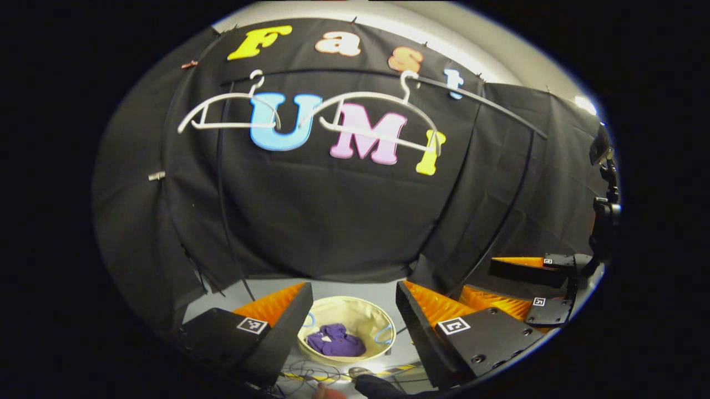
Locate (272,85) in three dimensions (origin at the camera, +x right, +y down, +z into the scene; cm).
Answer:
(-37.0, -60.2, 56.8)

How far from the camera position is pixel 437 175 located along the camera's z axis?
3.298 ft

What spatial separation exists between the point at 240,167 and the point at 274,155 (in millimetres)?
179

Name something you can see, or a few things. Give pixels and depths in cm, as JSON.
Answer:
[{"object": "laundry hamper", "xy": [383, 318], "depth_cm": 49.6}]

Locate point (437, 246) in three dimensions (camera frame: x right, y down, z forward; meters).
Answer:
(0.613, 0.364, 1.187)

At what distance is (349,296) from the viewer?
42.82 inches

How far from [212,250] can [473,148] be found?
72.85 inches

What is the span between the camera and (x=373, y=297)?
1099 mm

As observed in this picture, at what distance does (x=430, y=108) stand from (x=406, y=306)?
1.060 m

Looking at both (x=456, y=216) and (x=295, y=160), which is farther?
(x=456, y=216)

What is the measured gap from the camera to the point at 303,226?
2.982 feet

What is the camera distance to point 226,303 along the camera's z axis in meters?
0.780

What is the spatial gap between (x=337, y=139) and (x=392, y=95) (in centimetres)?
39.7

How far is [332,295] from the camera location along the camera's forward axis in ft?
3.499

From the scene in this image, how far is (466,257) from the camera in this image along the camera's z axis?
97.1cm

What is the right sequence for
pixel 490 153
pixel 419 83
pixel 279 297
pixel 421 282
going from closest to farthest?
pixel 279 297 → pixel 419 83 → pixel 490 153 → pixel 421 282

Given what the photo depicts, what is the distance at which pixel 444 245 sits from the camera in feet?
3.771

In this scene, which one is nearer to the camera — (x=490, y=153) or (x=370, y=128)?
(x=370, y=128)
